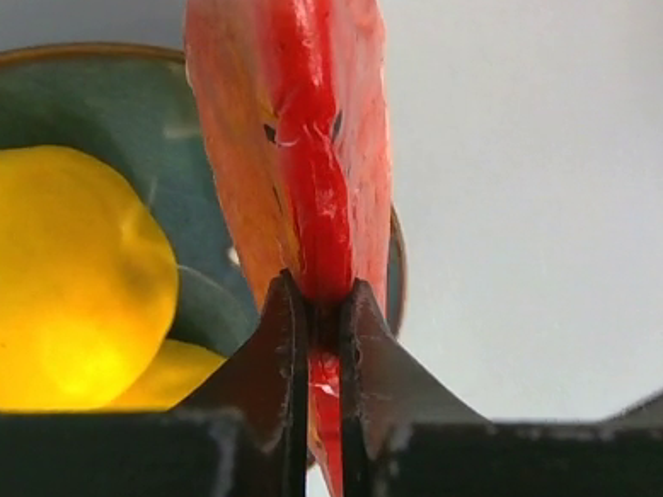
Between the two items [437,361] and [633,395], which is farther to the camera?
[633,395]

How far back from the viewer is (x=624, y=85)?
281 millimetres

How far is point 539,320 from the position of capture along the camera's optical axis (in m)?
0.34

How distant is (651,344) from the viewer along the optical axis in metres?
0.39

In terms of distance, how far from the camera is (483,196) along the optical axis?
28.5 centimetres

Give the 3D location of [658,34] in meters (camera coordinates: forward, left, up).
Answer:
(0.273, -0.138, 0.090)

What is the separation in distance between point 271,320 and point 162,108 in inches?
4.26

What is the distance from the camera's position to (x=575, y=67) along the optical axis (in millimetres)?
267

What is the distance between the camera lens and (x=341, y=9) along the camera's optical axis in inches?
4.17

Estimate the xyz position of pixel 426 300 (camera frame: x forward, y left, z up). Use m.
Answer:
(0.307, -0.044, -0.023)

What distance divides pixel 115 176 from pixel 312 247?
0.09m

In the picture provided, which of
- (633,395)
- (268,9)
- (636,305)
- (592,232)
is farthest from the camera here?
(633,395)

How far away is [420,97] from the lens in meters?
0.25

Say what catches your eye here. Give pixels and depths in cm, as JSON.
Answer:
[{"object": "slice", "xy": [288, 108], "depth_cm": 10.3}]

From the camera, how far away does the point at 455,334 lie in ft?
1.07

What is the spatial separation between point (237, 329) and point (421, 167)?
97 mm

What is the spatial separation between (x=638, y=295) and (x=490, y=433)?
14.34 inches

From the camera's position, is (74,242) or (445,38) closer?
(74,242)
